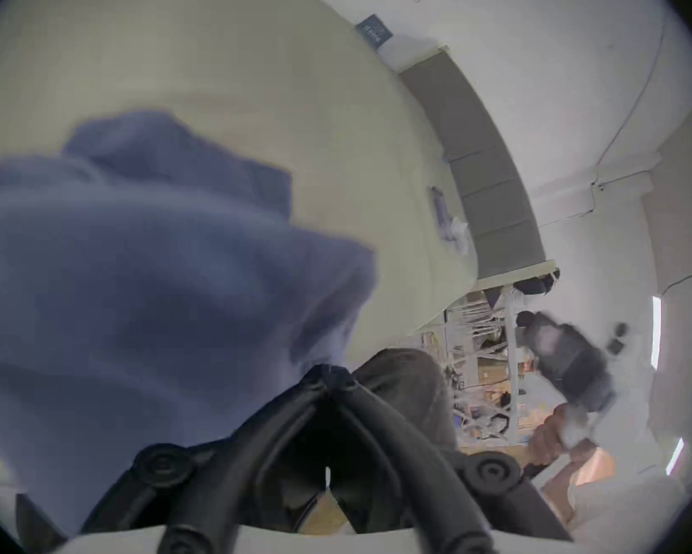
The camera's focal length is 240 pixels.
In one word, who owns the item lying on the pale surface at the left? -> Unknown
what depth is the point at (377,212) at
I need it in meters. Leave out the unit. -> 0.309
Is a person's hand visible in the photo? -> Yes, a person's hand is visible on the right side.
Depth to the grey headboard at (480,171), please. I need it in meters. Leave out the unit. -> 0.794
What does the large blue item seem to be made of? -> Soft fabric
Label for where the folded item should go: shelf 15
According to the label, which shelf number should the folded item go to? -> The folded item should go to shelf 15.
